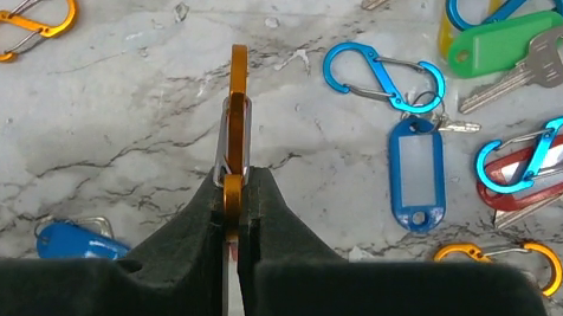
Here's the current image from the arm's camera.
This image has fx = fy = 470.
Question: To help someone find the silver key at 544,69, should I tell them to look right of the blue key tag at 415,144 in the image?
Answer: Yes

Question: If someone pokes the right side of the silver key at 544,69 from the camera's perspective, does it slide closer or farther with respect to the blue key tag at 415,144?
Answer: Closer

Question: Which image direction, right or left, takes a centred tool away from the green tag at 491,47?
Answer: Left

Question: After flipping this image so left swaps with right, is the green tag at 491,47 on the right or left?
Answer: Left

